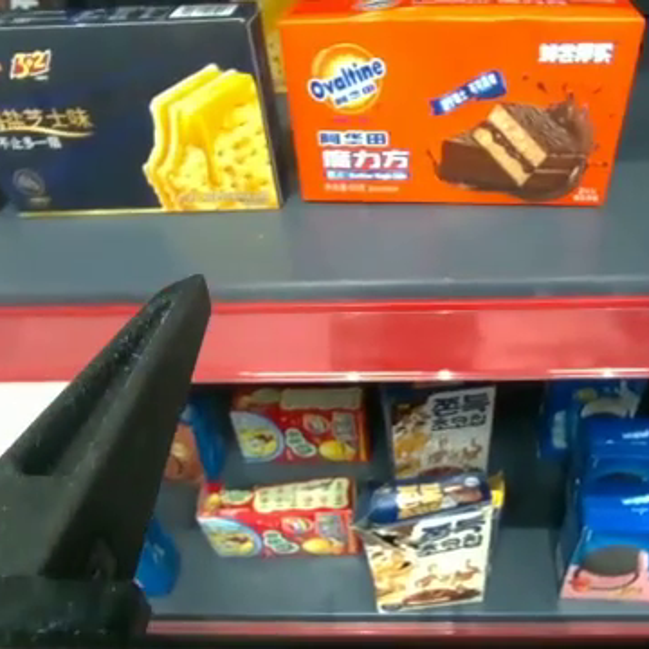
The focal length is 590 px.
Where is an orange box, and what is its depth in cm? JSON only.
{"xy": [457, 96], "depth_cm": 29.3}
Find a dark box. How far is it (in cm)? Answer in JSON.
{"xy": [116, 100], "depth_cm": 28.9}
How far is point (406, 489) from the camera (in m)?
0.497
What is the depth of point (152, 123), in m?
0.297
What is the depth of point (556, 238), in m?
0.309
